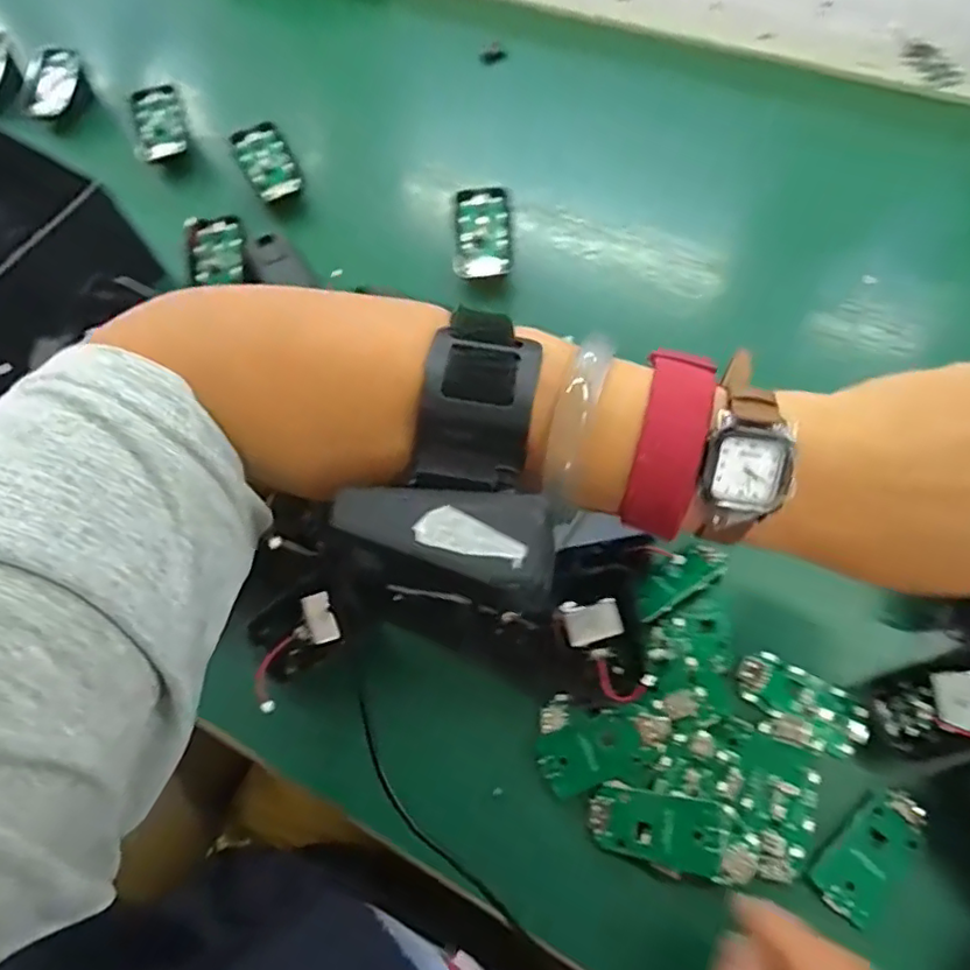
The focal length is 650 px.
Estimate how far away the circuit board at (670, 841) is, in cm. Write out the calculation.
Edges: (587, 819), (729, 845)
True size ≈ 6.9 cm
Size in pixels = √((729 - 587)² + (845 - 819)²) = 144 px
Distance from the camera = focal length × true size / size in pixels = 650 × 6.9 / 144 = 31.1 cm
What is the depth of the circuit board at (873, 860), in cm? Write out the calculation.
Edges: (913, 799), (830, 909)
True size ≈ 6.6 cm
Size in pixels = √((913 - 830)² + (909 - 799)²) = 138 px
Distance from the camera = focal length × true size / size in pixels = 650 × 6.6 / 138 = 31.1 cm
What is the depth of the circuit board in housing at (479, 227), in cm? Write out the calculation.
Edges: (483, 187), (483, 280)
True size ≈ 6.9 cm
Size in pixels = 280 - 187 = 93 px
Distance from the camera = focal length × true size / size in pixels = 650 × 6.9 / 93 = 48.2 cm
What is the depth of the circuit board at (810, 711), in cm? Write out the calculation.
Edges: (734, 673), (868, 741)
True size ≈ 7.8 cm
Size in pixels = √((868 - 734)² + (741 - 673)²) = 150 px
Distance from the camera = focal length × true size / size in pixels = 650 × 7.8 / 150 = 33.8 cm
